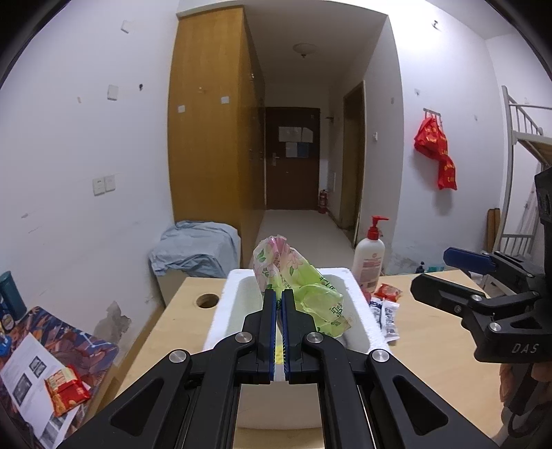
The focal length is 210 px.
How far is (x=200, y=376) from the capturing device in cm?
6.4

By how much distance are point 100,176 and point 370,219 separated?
2289mm

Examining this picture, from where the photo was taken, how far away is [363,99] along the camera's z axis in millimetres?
1860

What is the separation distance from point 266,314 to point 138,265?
1.393 meters

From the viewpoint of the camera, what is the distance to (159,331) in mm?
374

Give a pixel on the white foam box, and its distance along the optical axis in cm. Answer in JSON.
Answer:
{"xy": [359, 311], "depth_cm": 21.8}

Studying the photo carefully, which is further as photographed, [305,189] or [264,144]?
[305,189]

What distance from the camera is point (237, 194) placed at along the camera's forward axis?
1600 mm

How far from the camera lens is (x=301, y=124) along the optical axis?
11.762 ft

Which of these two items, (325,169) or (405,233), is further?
(325,169)

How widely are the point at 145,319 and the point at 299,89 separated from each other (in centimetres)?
424.5

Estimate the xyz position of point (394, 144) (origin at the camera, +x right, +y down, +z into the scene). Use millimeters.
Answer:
(977, -806, 1451)

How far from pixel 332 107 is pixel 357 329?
3914 mm

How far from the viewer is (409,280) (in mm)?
541

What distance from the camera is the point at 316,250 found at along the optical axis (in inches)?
98.15

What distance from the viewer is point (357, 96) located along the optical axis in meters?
2.025

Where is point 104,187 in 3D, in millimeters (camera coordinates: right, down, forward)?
(-902, -278, 811)

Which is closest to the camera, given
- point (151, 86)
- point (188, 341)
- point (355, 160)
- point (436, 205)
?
point (188, 341)
